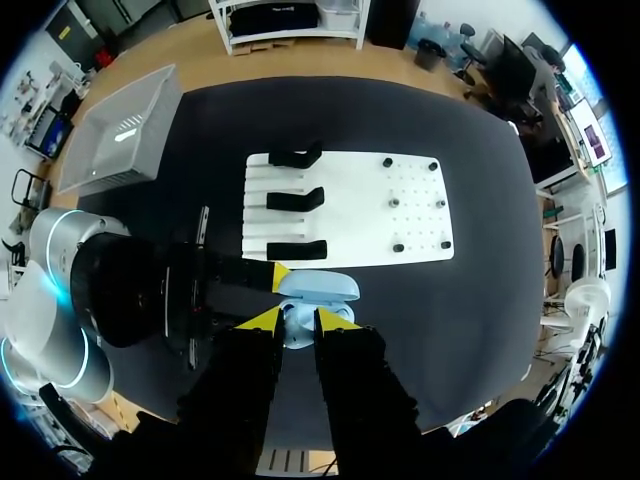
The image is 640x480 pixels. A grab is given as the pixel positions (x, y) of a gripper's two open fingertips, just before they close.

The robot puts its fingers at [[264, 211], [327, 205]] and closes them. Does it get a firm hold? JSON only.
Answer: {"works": true}

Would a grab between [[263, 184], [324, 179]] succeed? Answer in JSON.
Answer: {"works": false, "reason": "misses"}

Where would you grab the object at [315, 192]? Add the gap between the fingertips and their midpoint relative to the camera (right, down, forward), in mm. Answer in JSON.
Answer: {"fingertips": [[295, 190], [295, 221]], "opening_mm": 42, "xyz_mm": [-14, -35, 265]}

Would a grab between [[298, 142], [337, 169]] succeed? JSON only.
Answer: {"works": true}

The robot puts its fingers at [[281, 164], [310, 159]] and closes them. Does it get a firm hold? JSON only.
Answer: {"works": false, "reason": "too_narrow"}

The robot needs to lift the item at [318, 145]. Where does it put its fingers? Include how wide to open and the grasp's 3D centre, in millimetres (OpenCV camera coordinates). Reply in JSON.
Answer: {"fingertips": [[294, 149], [297, 175]], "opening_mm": 40, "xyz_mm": [-14, -95, 270]}

